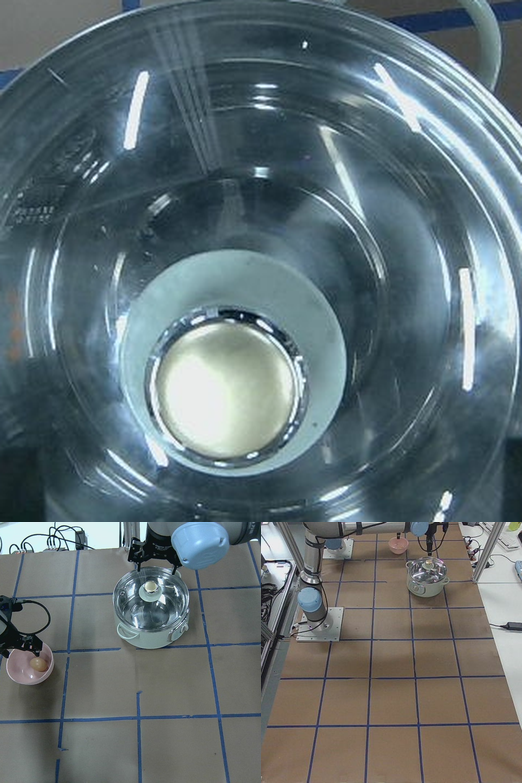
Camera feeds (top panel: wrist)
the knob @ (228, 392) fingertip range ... 42 mm.
